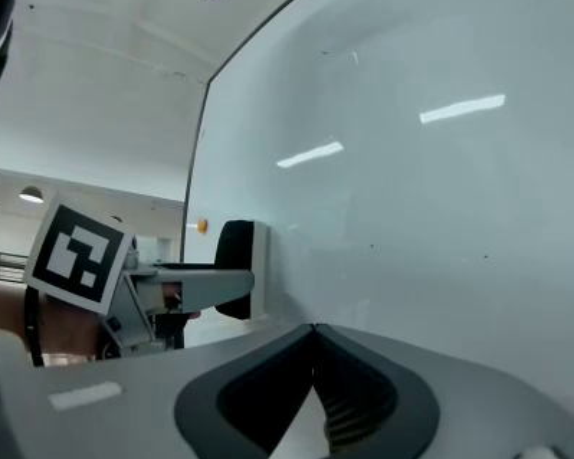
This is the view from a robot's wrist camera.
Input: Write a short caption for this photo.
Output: A gripper with a square black-and-white marker holds an eraser against a whiteboard.
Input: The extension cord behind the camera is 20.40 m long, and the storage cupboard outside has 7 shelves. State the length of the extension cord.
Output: The extension cord is 20.40 m long.
Input: Determine whether the surface at x=389, y=262 is located at a distance greater than 30 cm from the camera.
Output: No.
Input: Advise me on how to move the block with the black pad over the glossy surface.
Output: Keep it flat and press gently
Input: What's the z-distance of the white whiteboard @ x=498, y=215 from the camera? No need to be exact.
Output: 10 cm.
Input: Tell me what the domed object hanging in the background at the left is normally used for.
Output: Lighting the room
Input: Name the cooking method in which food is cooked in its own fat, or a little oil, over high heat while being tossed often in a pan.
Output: Sautéing
